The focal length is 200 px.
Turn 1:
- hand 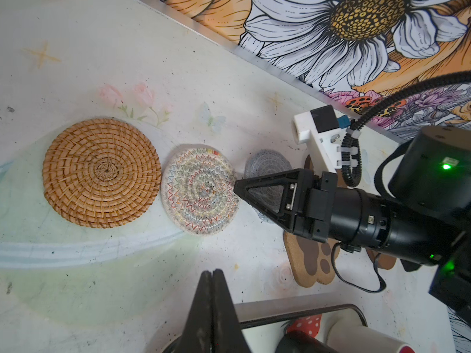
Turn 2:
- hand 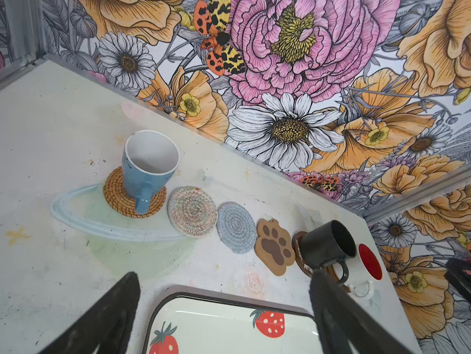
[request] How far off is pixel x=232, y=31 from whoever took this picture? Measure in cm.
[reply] I'd estimate 41 centimetres.
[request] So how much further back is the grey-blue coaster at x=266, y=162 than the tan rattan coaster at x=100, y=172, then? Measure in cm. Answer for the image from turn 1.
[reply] It's 13 centimetres deeper.
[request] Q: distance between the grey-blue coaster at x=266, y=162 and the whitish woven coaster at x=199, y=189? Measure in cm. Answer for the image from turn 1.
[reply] Just about 13 centimetres.
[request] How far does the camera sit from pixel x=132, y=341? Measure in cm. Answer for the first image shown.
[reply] Depth: 18 centimetres.
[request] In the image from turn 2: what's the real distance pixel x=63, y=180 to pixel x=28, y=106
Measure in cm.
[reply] Looks like 16 centimetres.
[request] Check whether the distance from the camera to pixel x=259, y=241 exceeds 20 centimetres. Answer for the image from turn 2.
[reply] yes
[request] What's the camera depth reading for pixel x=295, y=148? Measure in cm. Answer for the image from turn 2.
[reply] 64 centimetres or so.
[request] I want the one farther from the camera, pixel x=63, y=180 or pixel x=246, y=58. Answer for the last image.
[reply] It would be pixel x=246, y=58.
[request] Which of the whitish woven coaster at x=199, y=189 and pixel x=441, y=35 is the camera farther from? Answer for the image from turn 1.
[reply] pixel x=441, y=35
